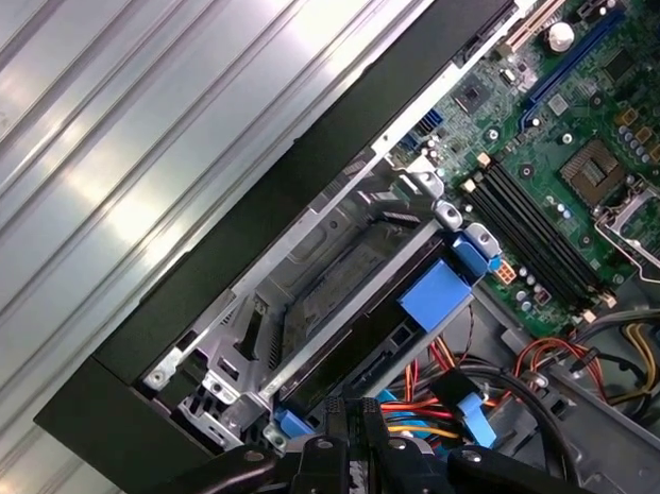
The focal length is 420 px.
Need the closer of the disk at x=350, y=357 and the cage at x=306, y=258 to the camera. The disk.
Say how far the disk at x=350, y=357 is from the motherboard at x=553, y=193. 23.4 cm.
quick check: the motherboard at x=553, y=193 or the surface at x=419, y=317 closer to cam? The surface at x=419, y=317.
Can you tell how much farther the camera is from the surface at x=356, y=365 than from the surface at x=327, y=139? 3.2 cm.
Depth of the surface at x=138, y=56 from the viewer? 30.6 cm.
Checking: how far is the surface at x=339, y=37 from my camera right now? 31.6 cm.
